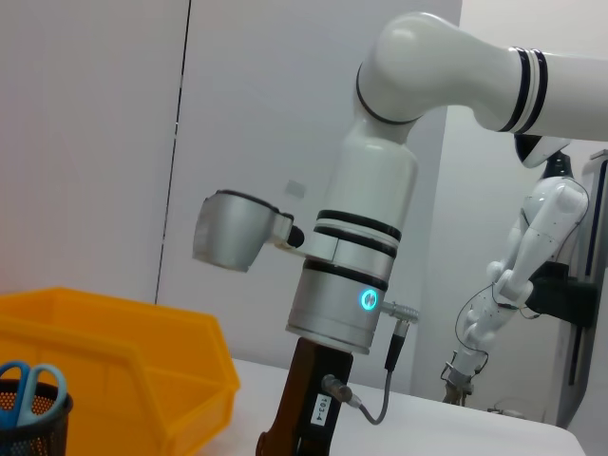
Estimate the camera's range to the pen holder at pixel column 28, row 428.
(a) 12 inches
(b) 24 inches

(a) 12 inches

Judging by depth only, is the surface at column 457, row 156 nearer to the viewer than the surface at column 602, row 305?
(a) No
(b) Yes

(a) No

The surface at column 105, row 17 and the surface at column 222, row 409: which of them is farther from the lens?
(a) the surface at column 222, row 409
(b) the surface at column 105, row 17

(b) the surface at column 105, row 17

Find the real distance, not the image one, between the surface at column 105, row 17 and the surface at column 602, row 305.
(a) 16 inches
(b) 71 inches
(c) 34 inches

(b) 71 inches

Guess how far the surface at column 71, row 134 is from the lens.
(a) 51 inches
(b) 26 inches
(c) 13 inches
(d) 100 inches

(b) 26 inches

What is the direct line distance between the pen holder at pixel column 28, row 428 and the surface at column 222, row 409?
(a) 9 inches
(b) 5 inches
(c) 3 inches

(a) 9 inches

